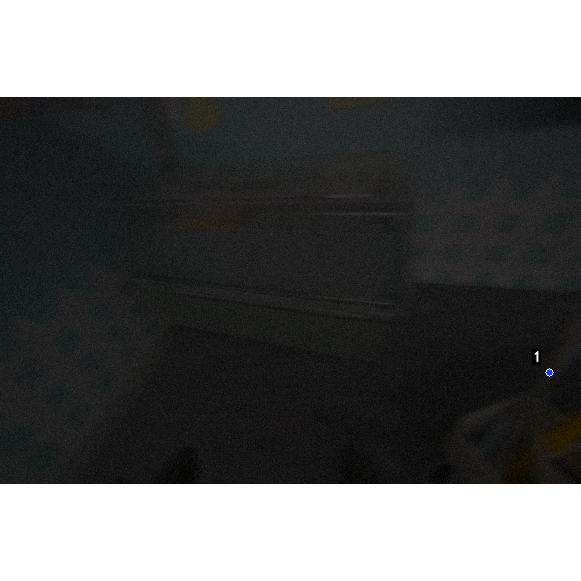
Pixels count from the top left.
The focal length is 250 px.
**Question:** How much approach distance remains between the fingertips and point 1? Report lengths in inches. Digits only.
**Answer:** 2.8

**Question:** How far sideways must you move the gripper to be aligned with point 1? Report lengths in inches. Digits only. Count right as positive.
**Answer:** +7.4

